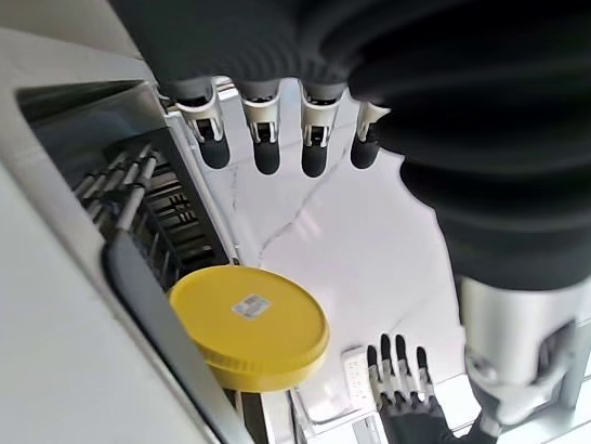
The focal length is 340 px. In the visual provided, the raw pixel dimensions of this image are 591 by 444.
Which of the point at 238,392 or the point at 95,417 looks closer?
the point at 95,417

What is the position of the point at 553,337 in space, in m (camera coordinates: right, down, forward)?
(0.115, 0.052, 0.142)

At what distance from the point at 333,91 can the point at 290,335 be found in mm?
294

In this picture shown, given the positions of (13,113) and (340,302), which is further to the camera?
(340,302)

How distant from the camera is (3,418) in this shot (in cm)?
6.7

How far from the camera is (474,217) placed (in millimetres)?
64

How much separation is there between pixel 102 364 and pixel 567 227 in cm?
12.6

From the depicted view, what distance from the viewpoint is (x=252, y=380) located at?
290 mm

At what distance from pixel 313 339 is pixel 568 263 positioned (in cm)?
30.9

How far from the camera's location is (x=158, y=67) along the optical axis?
7.9 cm

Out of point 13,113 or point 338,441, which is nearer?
point 13,113

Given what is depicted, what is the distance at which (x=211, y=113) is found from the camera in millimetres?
126

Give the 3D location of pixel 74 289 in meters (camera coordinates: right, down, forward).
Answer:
(-0.066, 0.020, 0.104)

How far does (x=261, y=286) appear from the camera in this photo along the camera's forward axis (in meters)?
0.424

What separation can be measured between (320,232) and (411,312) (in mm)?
360

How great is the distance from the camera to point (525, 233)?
2.47 inches

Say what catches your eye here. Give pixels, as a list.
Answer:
- yellow plate [250, 326]

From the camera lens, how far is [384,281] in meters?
0.783
